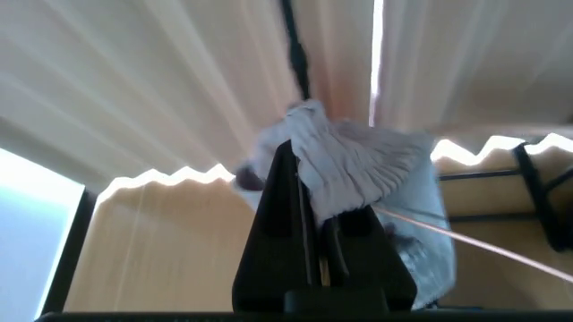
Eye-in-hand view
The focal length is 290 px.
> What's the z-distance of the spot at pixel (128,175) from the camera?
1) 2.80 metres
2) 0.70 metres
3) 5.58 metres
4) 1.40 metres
4
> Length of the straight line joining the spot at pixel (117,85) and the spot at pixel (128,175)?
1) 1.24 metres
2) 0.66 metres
2
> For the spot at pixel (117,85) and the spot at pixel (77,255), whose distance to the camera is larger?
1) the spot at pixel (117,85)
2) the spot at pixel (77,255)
2
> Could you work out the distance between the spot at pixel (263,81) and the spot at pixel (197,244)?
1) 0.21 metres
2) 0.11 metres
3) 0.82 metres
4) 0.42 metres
3
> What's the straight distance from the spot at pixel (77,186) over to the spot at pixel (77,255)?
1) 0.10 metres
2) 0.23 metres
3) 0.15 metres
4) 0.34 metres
4
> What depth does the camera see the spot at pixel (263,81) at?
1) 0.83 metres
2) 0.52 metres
1
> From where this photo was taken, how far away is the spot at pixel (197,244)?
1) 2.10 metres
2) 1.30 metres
2
